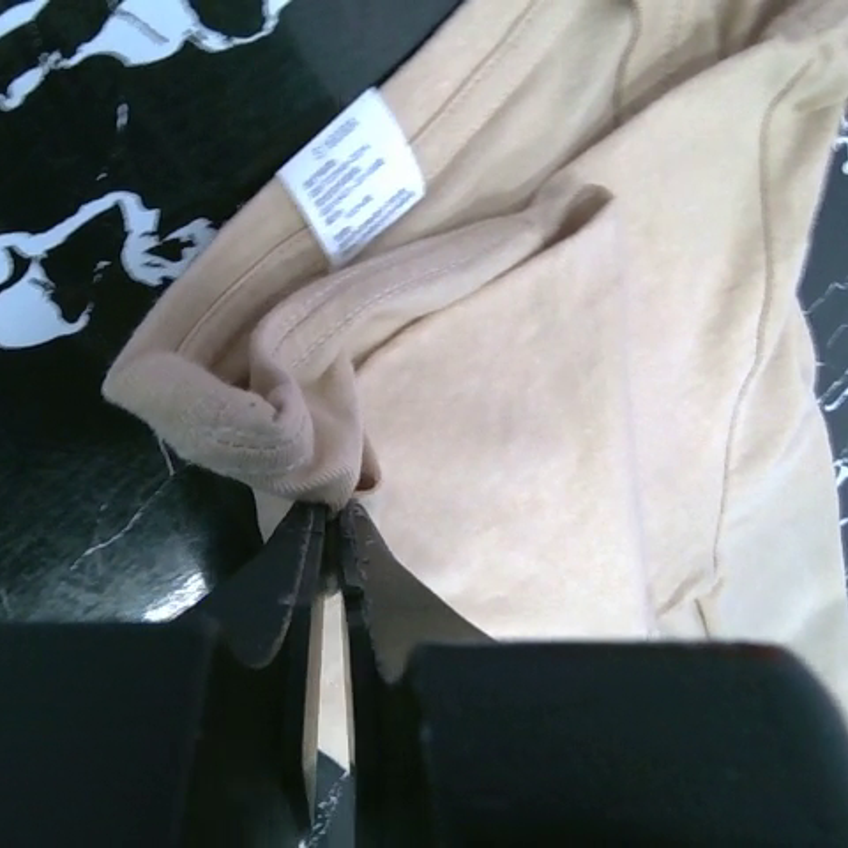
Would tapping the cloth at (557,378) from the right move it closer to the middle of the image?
Yes.

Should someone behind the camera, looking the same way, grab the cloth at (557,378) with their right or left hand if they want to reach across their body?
Left.

